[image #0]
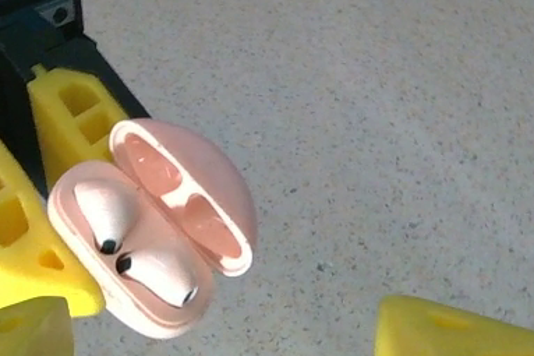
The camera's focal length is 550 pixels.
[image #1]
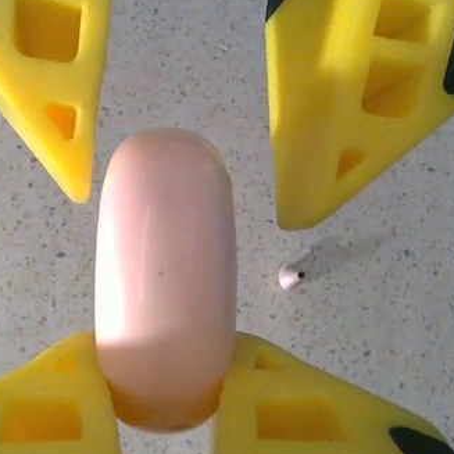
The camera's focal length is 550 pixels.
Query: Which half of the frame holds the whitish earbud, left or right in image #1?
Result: right
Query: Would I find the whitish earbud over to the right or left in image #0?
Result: left
